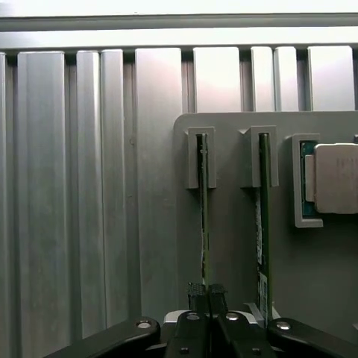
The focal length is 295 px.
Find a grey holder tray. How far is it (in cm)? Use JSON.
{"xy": [326, 292], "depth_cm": 18.9}
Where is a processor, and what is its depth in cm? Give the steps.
Position in the image: (343, 178)
Edges: (342, 143), (343, 213)
Span in the image = √((343 − 342)² + (213 − 143)²) = 70 px
Actual span ≈ 4.2 cm
Distance = focal length × actual span / span in the image = 295 × 4.2 / 70 = 17.7 cm
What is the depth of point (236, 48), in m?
0.202
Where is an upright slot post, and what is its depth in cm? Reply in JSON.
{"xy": [200, 158], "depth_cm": 16.7}
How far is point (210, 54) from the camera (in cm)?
20.1
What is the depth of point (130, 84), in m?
0.201
